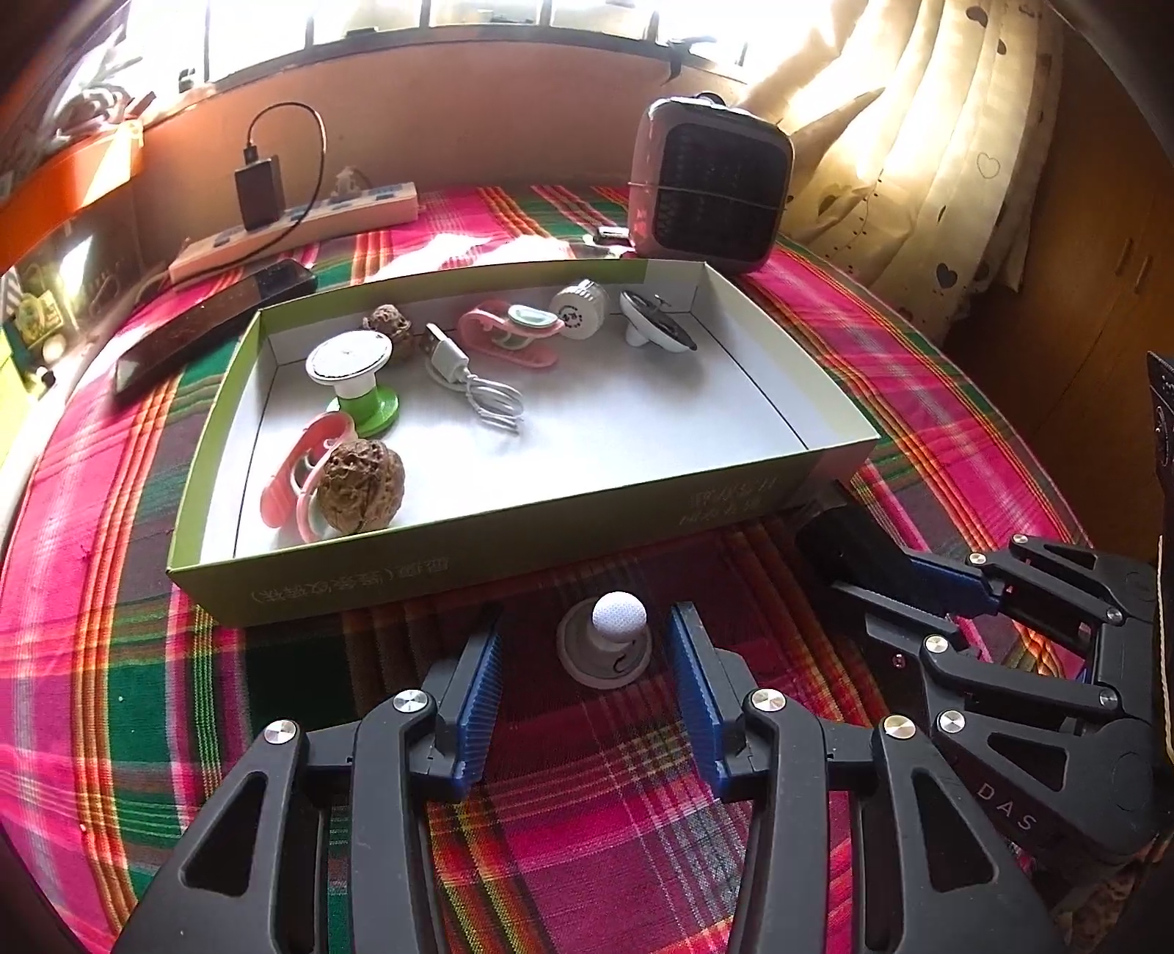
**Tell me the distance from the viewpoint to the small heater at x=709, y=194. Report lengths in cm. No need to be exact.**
It's roughly 25 cm from the lens.

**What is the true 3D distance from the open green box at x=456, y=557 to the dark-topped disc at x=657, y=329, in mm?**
Looks like 139 mm.

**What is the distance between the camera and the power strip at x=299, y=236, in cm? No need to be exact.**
Depth: 29 cm.

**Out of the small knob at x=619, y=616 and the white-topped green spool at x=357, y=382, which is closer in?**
The small knob, by the look of it.

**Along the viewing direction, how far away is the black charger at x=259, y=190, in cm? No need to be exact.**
Maybe 25 cm.

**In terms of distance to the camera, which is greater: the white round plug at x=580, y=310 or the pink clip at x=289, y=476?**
The white round plug.

